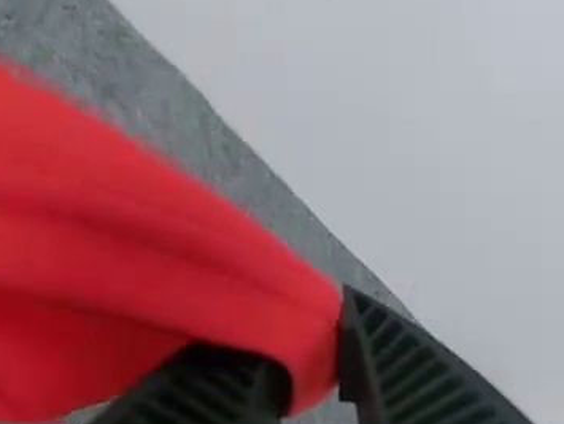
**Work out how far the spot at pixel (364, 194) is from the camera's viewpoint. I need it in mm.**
511

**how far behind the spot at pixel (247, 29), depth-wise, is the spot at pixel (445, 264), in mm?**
102

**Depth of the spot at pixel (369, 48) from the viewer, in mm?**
415

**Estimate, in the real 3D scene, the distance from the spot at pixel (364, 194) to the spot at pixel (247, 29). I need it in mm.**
148

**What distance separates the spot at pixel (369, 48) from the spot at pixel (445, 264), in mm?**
198

